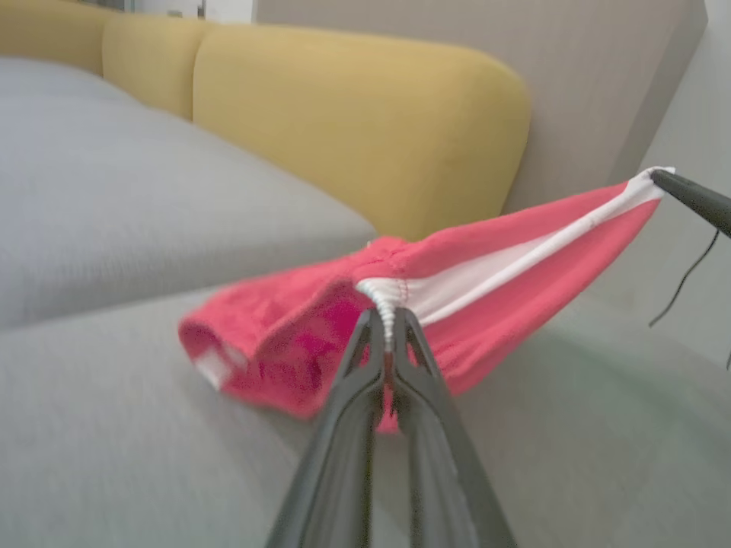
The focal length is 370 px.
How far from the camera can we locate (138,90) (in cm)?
171.2

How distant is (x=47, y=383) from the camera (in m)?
0.207

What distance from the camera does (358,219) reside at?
28.97 inches

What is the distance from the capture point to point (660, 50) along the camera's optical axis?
2.164 ft

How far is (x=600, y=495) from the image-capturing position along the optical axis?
0.207 meters

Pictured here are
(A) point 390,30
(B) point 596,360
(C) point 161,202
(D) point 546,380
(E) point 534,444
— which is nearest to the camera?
(E) point 534,444

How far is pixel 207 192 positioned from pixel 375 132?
35.4cm

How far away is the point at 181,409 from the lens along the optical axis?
0.204 meters

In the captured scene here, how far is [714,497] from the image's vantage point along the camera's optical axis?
230 mm

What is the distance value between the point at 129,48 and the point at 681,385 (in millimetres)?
2301

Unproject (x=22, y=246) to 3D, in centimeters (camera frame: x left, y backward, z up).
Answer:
(37.2, -41.2, 3.0)

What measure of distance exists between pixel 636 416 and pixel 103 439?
367 millimetres

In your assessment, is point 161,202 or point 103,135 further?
point 103,135

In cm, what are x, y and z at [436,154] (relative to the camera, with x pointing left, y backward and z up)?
(-13.3, -69.1, 22.1)

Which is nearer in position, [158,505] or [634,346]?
[158,505]

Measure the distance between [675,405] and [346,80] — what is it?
2.630 feet

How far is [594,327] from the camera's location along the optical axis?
1.401ft

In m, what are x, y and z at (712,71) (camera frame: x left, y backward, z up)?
(-0.795, -0.794, 0.469)

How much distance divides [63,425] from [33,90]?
1544mm

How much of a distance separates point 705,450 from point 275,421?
1.108 ft

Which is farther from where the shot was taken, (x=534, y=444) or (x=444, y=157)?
(x=444, y=157)

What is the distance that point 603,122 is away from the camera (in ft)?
2.436

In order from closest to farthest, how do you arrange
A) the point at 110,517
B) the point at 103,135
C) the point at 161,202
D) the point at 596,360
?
the point at 110,517 < the point at 596,360 < the point at 161,202 < the point at 103,135
